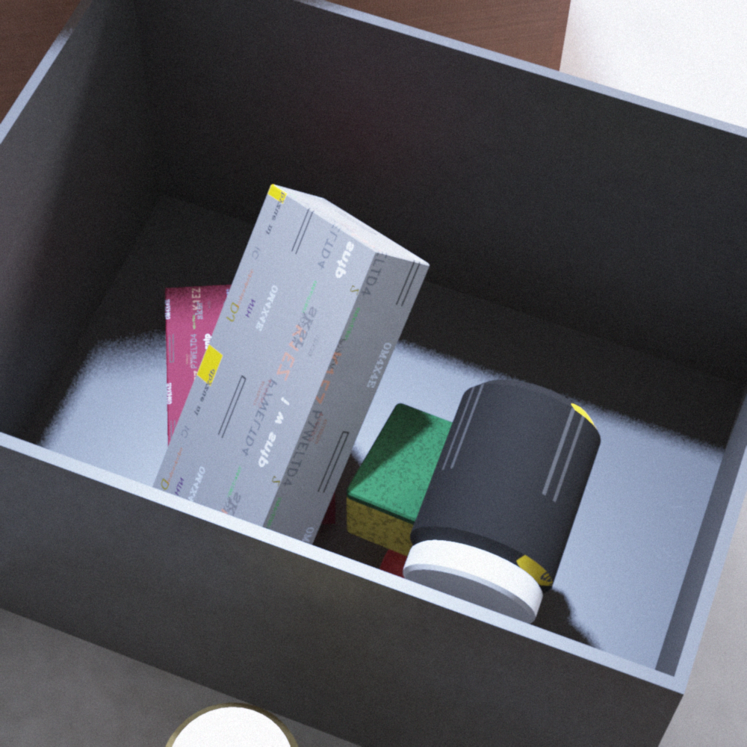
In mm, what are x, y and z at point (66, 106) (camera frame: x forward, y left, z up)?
(897, 164, 142)

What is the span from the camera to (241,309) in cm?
87.6

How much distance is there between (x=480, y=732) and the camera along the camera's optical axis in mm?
820

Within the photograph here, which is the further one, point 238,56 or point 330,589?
point 238,56

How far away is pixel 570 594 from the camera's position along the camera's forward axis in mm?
951

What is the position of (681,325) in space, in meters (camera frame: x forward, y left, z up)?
(0.996, -0.182, 0.028)

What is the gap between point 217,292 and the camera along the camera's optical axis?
3.311 feet

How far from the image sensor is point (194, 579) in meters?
0.795

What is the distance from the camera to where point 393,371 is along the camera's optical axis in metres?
1.024

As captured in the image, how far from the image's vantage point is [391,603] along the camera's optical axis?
28.76 inches

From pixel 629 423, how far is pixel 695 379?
0.053 meters

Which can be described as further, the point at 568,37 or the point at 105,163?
the point at 568,37

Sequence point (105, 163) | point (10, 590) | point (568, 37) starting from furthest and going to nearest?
point (568, 37)
point (105, 163)
point (10, 590)

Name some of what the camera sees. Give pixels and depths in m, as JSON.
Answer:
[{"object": "jar", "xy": [503, 497], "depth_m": 0.785}]

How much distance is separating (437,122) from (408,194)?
0.074 meters

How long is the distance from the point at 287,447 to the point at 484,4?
33.1 centimetres

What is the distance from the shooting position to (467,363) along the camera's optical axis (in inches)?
40.48

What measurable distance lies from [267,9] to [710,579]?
15.42 inches
